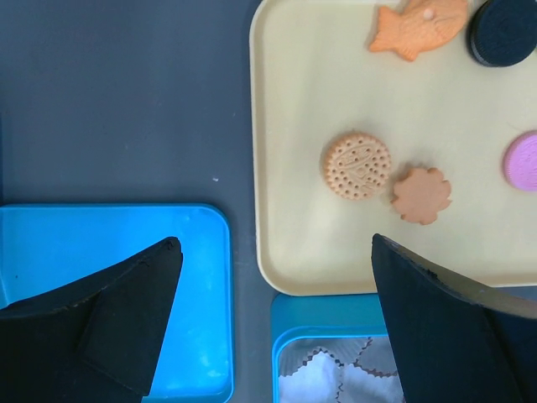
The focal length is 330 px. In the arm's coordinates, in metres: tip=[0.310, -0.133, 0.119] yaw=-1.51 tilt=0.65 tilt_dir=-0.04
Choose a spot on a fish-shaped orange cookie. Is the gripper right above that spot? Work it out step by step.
Fish-shaped orange cookie: pixel (428, 24)
Spot straight below the gripper: (266, 197)
Error right in the image ≈ 0.106 m
Error up in the image ≈ 0.116 m
Image right, in the arm's axes = (cos(yaw), sin(yaw)) = (cos(-1.51), sin(-1.51)) = (0.061, -0.998)
Image up, in the arm's axes = (-sin(yaw), cos(yaw)) = (0.998, 0.061)
Move = error right × image right + error up × image up = 0.106 × (0.061, -0.998) + 0.116 × (0.998, 0.061) = (0.122, -0.099) m
New position = tip + move = (0.310, -0.133) + (0.122, -0.099) = (0.432, -0.232) m
Length of the move = √(0.122² + (-0.099)²) = 0.157 m
Lined up (within 0.02 m)? 0.157 ≥ 0.02, so no
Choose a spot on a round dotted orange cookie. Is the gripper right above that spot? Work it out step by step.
Round dotted orange cookie: pixel (357, 159)
Spot straight below the gripper: (266, 197)
Error right in the image ≈ 0.066 m
Error up in the image ≈ 0.029 m
Image right, in the arm's axes = (cos(yaw), sin(yaw)) = (cos(-1.51), sin(-1.51)) = (0.061, -0.998)
Image up, in the arm's axes = (-sin(yaw), cos(yaw)) = (0.998, 0.061)
Move = error right × image right + error up × image up = 0.066 × (0.061, -0.998) + 0.029 × (0.998, 0.061) = (0.033, -0.064) m
New position = tip + move = (0.310, -0.133) + (0.033, -0.064) = (0.343, -0.197) m
Length of the move = √(0.033² + (-0.064)²) = 0.072 m
Lined up (within 0.02 m)? 0.072 ≥ 0.02, so no
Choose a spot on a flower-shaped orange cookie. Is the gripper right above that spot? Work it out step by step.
Flower-shaped orange cookie: pixel (422, 193)
Spot straight below the gripper: (266, 197)
Error right in the image ≈ 0.114 m
Error up in the image ≈ 0.003 m
Image right, in the arm's axes = (cos(yaw), sin(yaw)) = (cos(-1.51), sin(-1.51)) = (0.061, -0.998)
Image up, in the arm's axes = (-sin(yaw), cos(yaw)) = (0.998, 0.061)
Move = error right × image right + error up × image up = 0.114 × (0.061, -0.998) + 0.003 × (0.998, 0.061) = (0.010, -0.114) m
New position = tip + move = (0.310, -0.133) + (0.010, -0.114) = (0.320, -0.247) m
Length of the move = √(0.010² + (-0.114)²) = 0.114 m
Lined up (within 0.02 m)? 0.114 ≥ 0.02, so no
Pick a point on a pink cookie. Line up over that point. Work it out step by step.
Pink cookie: pixel (521, 155)
Spot straight below the gripper: (266, 197)
Error right in the image ≈ 0.192 m
Error up in the image ≈ 0.029 m
Image right, in the arm's axes = (cos(yaw), sin(yaw)) = (cos(-1.51), sin(-1.51)) = (0.061, -0.998)
Image up, in the arm's axes = (-sin(yaw), cos(yaw)) = (0.998, 0.061)
Move = error right × image right + error up × image up = 0.192 × (0.061, -0.998) + 0.029 × (0.998, 0.061) = (0.041, -0.190) m
New position = tip + move = (0.310, -0.133) + (0.041, -0.190) = (0.351, -0.323) m
Length of the move = √(0.041² + (-0.190)²) = 0.194 m
Lined up before the move (within 0.02 m)? 0.194 ≥ 0.02, so no
